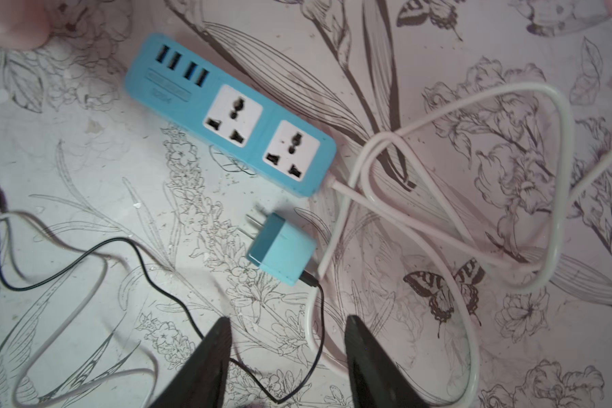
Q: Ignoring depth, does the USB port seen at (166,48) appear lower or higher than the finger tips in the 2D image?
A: higher
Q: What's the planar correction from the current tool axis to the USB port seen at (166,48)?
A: left by 4 inches; up by 4 inches
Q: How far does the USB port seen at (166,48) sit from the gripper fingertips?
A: 8 inches
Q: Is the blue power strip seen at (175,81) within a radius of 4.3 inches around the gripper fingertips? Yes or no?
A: no
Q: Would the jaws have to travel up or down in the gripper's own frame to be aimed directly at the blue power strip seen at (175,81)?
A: up
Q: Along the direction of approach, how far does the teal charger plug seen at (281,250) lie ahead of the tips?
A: 3 inches
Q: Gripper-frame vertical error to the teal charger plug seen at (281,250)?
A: down by 1 inch
